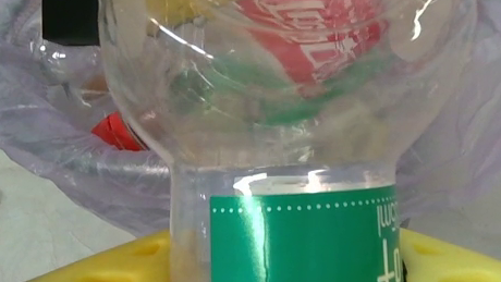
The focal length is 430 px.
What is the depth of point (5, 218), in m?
0.48
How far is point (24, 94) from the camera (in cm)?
18.6
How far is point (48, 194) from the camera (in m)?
0.49
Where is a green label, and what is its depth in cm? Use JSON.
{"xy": [306, 265], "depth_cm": 5.7}
